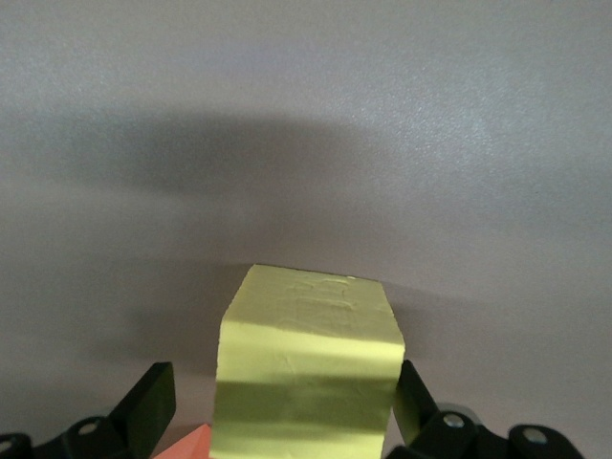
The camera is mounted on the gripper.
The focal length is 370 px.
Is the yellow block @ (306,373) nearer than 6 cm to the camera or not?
no
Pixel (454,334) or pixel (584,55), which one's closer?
pixel (584,55)
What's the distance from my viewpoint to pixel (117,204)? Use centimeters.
~17 cm
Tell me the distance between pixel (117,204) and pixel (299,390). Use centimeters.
~12 cm
